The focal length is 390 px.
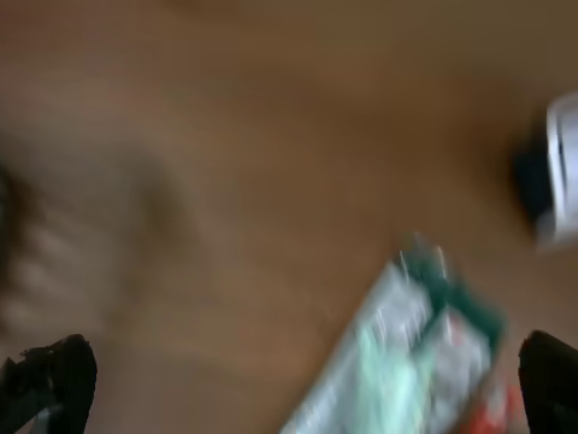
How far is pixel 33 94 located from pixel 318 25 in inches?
13.02

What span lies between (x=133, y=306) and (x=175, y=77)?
253 mm

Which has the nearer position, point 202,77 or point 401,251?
point 401,251

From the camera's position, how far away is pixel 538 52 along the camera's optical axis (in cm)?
52.1

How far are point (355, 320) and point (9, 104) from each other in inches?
16.51

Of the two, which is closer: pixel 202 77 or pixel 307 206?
pixel 307 206

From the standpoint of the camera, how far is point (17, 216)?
38.8 centimetres

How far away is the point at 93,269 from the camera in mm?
381

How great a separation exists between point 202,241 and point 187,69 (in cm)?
20.3

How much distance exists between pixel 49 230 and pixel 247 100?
24.1 cm

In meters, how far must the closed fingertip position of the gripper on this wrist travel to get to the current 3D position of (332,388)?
0.295

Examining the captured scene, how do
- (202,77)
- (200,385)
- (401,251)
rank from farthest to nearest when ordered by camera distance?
(202,77) → (401,251) → (200,385)

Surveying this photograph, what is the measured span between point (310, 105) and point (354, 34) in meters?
0.122

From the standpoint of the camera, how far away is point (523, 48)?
0.519m

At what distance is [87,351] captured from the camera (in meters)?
0.094

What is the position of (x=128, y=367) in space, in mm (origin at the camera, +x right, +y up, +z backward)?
(-143, -134, -359)

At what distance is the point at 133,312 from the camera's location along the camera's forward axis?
1.225 ft

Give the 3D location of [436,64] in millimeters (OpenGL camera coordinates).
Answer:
(193, 199, -496)

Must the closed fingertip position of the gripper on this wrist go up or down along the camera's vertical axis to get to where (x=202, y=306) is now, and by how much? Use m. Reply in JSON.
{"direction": "down", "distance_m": 0.052}

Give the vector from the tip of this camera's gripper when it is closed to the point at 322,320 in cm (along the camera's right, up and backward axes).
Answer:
(2.8, -6.9, -29.6)

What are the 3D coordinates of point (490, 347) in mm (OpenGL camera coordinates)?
(214, -139, -397)

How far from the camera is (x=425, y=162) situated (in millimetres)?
457

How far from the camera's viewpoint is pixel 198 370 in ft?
1.195

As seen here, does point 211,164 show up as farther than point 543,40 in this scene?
No

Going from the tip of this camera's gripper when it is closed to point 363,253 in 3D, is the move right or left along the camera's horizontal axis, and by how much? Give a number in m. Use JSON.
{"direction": "right", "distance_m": 0.074}

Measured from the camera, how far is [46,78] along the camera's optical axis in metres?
0.433

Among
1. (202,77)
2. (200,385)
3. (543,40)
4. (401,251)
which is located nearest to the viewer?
(200,385)
